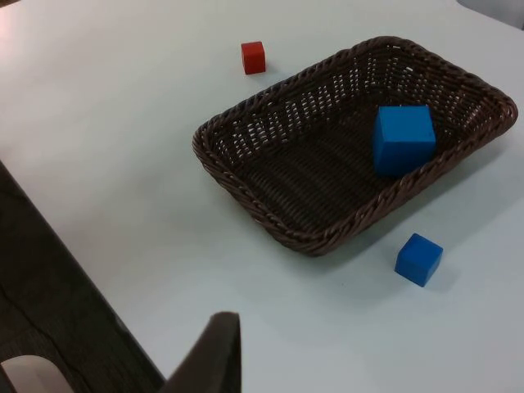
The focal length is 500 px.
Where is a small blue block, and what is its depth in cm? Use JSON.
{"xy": [419, 255], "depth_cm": 43.7}
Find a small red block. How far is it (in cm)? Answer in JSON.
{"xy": [254, 56], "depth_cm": 66.2}
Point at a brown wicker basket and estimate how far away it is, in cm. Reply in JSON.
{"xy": [290, 153], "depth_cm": 55.9}
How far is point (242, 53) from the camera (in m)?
0.665
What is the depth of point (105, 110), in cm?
64.3
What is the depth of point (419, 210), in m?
0.509
